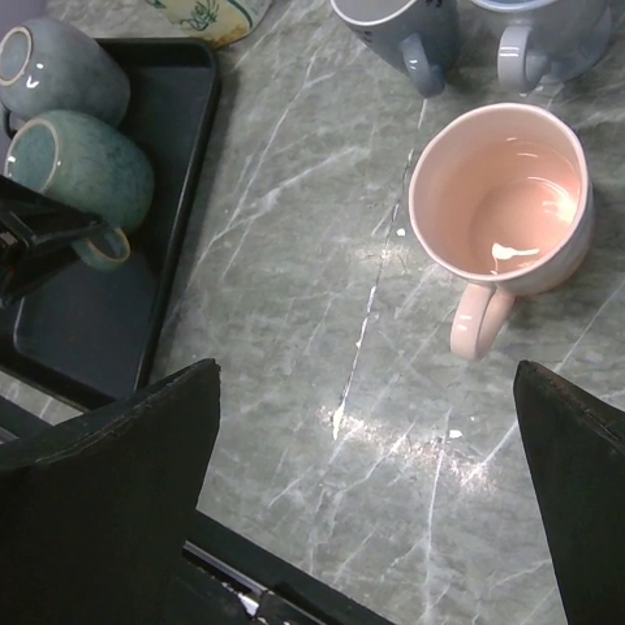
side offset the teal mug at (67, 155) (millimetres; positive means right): -246
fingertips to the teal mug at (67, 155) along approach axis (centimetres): 26
